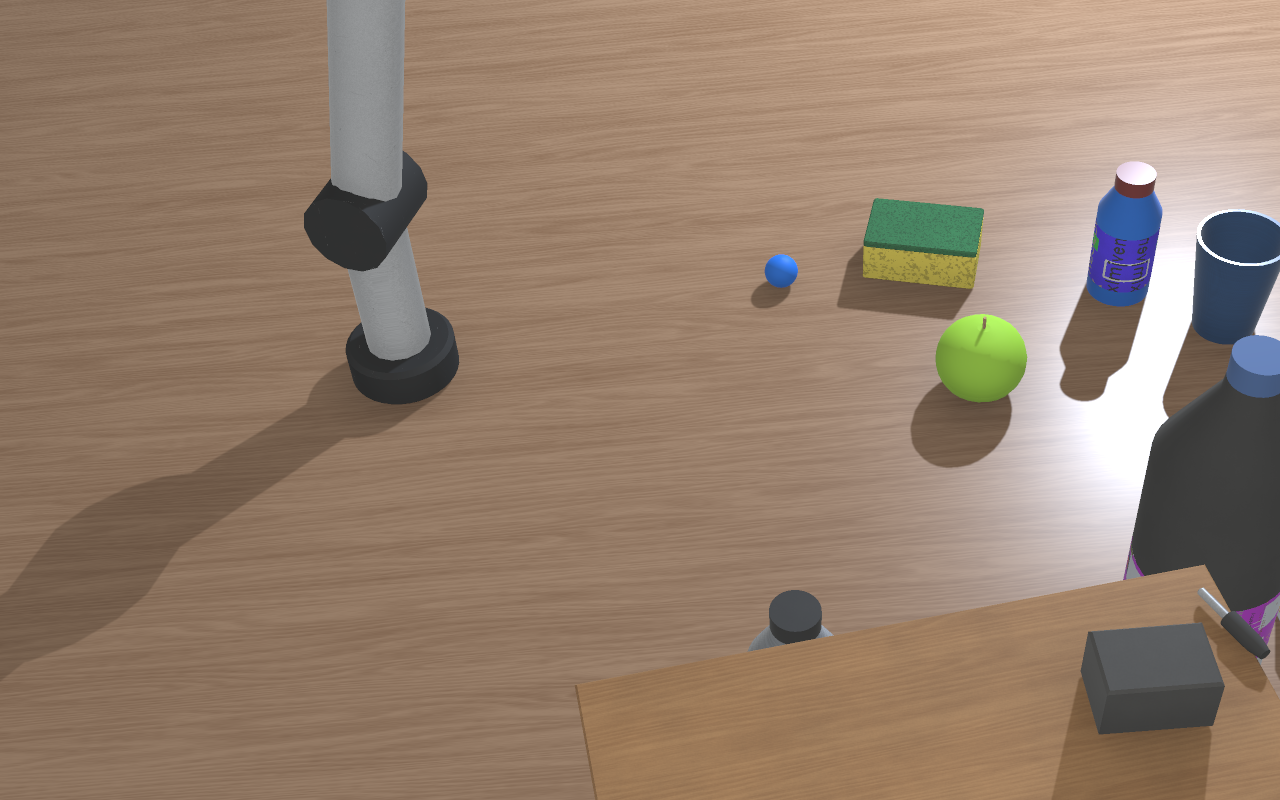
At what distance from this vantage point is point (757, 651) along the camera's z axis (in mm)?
725

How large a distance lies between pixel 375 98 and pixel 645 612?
39.9cm

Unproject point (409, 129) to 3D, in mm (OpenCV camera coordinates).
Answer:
(-223, -261, 1575)

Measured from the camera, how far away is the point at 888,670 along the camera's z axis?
0.71 meters

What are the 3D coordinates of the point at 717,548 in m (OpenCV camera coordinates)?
(0.056, 0.107, 1.173)

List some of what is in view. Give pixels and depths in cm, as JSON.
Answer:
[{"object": "cup", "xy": [1231, 284], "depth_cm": 123.0}, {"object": "block", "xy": [1151, 678], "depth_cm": 66.3}]

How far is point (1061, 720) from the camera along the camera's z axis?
27.07 inches

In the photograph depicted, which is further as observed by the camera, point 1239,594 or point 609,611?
point 609,611

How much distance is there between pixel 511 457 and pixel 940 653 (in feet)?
1.93

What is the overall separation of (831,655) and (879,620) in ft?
1.33

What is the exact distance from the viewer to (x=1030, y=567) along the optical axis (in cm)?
113.9

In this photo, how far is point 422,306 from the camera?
1.28 meters

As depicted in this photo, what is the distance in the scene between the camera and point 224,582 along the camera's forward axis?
1185 millimetres

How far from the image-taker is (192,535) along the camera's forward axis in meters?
1.22

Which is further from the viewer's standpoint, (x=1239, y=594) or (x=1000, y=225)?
(x=1000, y=225)

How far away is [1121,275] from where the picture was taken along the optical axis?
4.262ft

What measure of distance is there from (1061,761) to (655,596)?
0.50 m
